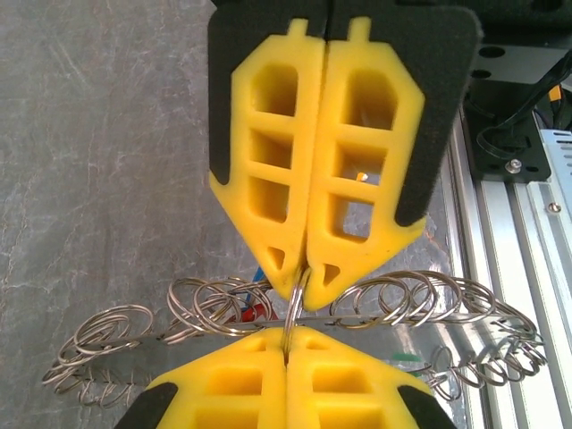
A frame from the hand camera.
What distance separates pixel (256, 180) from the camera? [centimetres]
9 centimetres
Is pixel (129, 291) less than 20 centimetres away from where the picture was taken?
Nope
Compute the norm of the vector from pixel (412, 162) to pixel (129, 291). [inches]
11 inches
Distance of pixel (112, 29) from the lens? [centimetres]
51 centimetres
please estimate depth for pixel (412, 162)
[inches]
3 inches
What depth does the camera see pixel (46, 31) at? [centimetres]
51 centimetres
